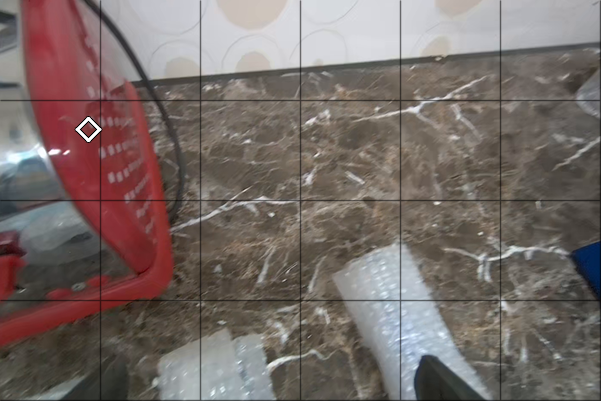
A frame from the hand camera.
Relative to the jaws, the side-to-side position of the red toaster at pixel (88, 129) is 10.5 cm to the left.
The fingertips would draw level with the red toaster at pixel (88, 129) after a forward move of 10.3 cm.
